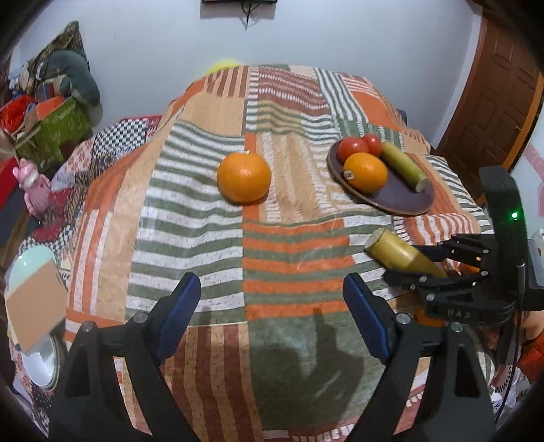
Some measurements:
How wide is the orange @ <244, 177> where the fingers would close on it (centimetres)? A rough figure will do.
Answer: Around 6 centimetres across.
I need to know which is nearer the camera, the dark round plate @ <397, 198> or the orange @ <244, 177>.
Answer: The orange is closest.
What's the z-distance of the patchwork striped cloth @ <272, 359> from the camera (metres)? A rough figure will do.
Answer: It's 0.13 metres away.
